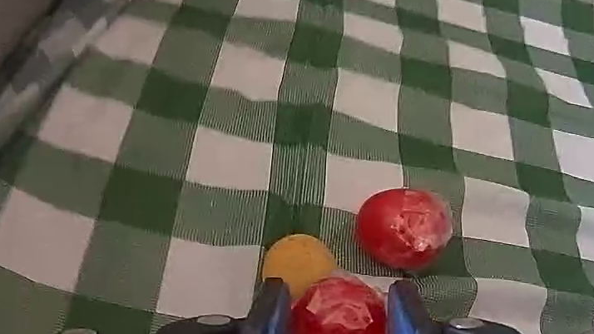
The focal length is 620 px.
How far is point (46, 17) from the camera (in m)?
0.26
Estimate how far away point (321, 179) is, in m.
0.26
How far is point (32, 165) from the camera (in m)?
0.21
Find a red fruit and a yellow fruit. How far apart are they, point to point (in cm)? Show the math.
Red fruit: at (406, 226), depth ≈ 22.6 cm
Yellow fruit: at (299, 260), depth ≈ 20.4 cm
Offset in the image plane ≈ 3.9 cm
Depth offset = 22.6 - 20.4 = 2.2 cm
Straight-line distance = √(offset in the image plane² + depth offset²) = √(3.9² + 2.2²) = 4.5 cm
